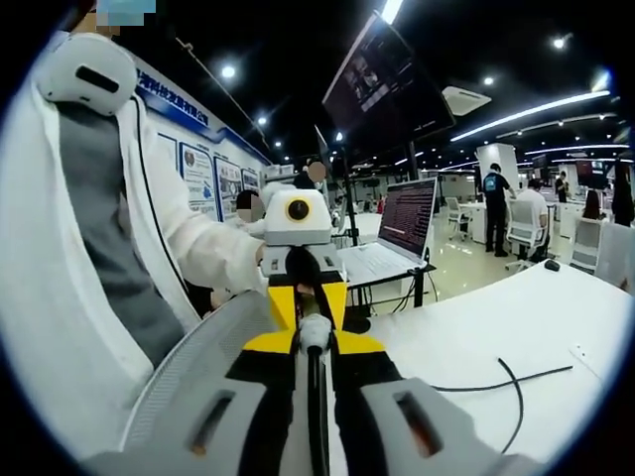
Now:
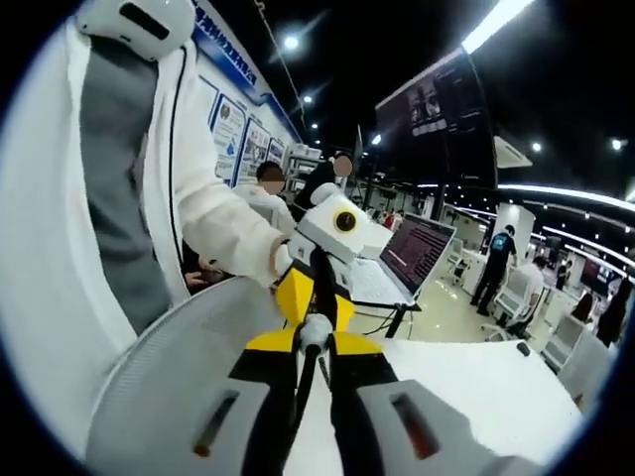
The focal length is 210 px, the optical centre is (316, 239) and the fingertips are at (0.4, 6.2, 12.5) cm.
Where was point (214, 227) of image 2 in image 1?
[202, 256]
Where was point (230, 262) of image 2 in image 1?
[227, 284]
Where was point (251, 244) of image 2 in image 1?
[237, 261]
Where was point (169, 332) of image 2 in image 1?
[186, 357]
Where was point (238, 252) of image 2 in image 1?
[229, 273]
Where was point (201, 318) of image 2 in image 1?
[216, 339]
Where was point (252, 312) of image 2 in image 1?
[267, 324]
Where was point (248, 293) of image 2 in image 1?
[257, 306]
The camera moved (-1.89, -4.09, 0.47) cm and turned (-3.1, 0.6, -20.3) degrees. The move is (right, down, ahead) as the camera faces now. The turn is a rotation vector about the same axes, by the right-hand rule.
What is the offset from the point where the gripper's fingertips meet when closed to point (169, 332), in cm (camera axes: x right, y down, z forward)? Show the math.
Match in image 1: (186, 357)
Lens distortion: too large to triangulate
Estimated depth ≈ 17.6 cm
Right of the camera ≈ -16.7 cm
Down from the camera ≈ 10.5 cm
From the fingertips = (right, down, depth) − fingertips = (-16.7, 10.5, 17.6) − (0.4, 6.2, 12.5) = (-17.1, 4.3, 5.1) cm
Between the fingers? no
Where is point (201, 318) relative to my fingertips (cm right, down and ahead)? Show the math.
Match in image 1: (216, 339)
Lens distortion: too large to triangulate
Estimated depth ≈ 23.5 cm
Right of the camera ≈ -15.3 cm
Down from the camera ≈ 10.5 cm
From the fingertips = (right, down, depth) − fingertips = (-15.3, 10.5, 23.5) − (0.4, 6.2, 12.5) = (-15.7, 4.3, 11.0) cm
Between the fingers? no
